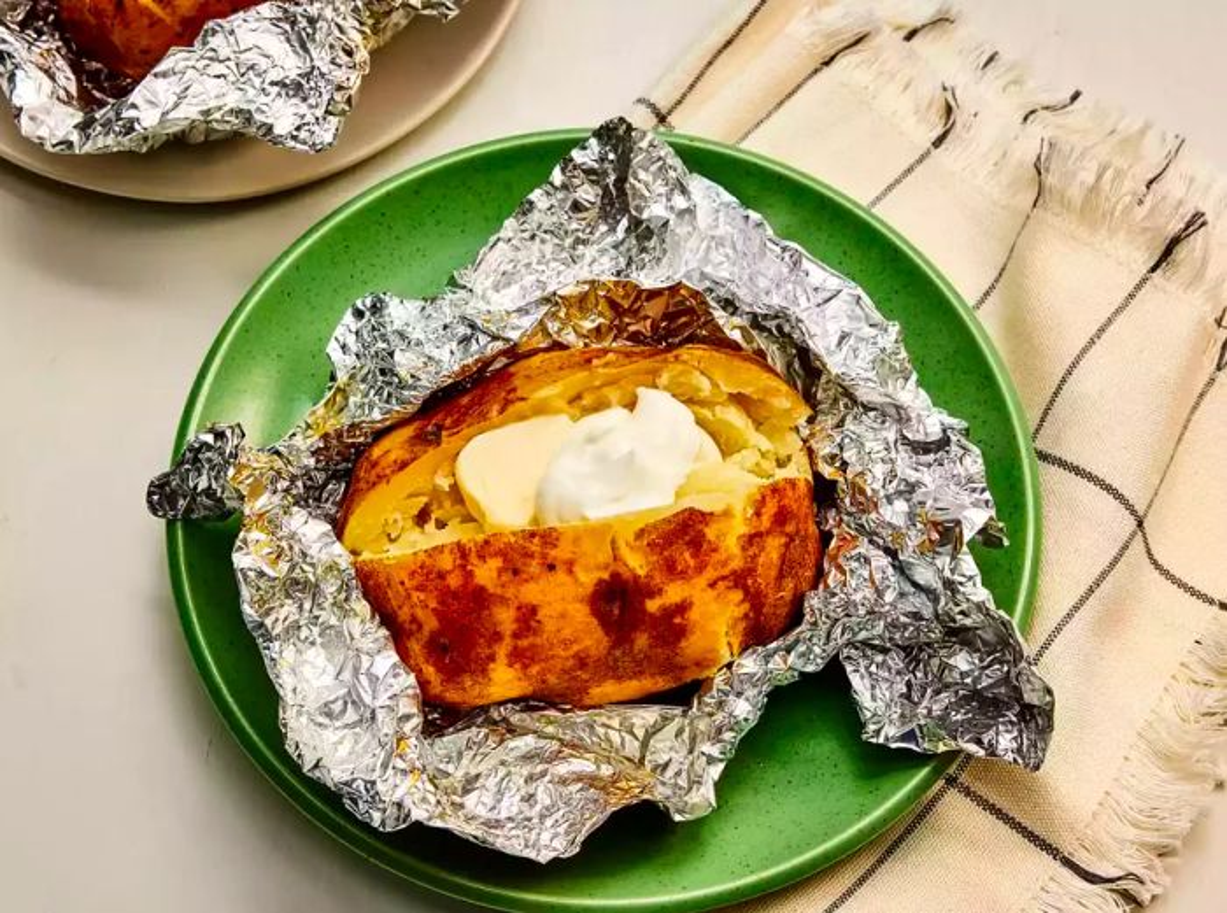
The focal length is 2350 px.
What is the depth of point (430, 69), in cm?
69.9
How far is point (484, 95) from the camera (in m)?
0.716
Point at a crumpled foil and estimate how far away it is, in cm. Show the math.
Pixel: (661, 302)
Endpoints: (156, 512), (984, 484)
Size in the image = sqrt((984 - 156)^2 + (512 - 484)^2) = 828 px
Physical size ≈ 21.6 cm
Depth = focal length * physical size / size in the image = 2350 * 21.6 / 828 = 61.3 cm
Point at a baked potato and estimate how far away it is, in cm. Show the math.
Pixel: (589, 566)
Endpoints: (361, 587), (810, 489)
Size in the image = sqrt((810 - 361)^2 + (587 - 489)^2) = 460 px
Physical size ≈ 11.6 cm
Depth = focal length * physical size / size in the image = 2350 * 11.6 / 460 = 59.3 cm
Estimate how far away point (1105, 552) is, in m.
0.653
